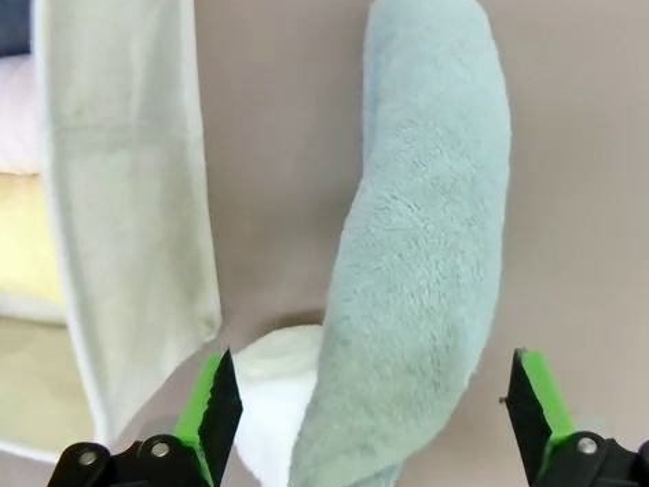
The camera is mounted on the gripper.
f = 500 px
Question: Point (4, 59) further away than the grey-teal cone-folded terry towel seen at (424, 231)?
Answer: Yep.

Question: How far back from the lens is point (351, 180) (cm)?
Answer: Its depth is about 29.7 cm.

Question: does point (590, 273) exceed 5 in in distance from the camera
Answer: Yep.

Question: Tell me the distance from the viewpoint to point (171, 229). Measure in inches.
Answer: Around 10.3 in.

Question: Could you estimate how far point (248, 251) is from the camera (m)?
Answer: Point (248, 251) sits about 0.316 m away.

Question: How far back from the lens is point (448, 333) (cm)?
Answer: About 13.9 cm.

